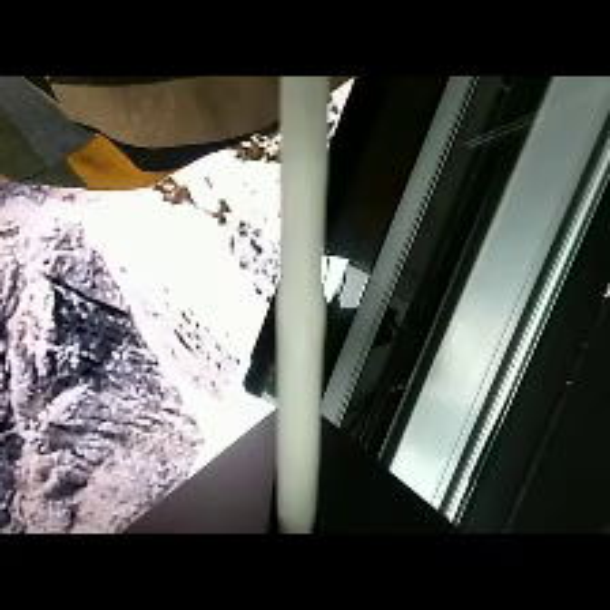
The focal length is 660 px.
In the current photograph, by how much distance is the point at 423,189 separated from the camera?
29.0cm

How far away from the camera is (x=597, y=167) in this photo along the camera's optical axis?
0.945 ft

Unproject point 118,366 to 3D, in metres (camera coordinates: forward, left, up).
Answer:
(0.241, 0.061, -0.018)

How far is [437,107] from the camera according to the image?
28.3 centimetres

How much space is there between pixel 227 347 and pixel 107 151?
0.284 ft

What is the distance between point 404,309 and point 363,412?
52mm

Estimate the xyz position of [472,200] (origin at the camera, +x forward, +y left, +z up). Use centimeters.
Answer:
(29.1, -8.3, 5.2)

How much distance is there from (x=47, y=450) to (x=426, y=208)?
0.187m

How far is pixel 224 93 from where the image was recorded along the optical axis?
0.239 m

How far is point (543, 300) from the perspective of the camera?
0.967ft

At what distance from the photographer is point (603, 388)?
0.258m

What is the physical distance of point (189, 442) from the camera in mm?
246

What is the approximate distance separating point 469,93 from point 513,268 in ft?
0.259

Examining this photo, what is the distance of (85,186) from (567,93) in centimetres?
20.7

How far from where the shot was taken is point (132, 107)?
234mm

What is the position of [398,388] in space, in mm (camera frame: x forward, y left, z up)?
(303, -53, -33)

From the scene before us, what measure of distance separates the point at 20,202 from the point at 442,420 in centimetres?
20.4

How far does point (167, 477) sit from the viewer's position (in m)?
0.248
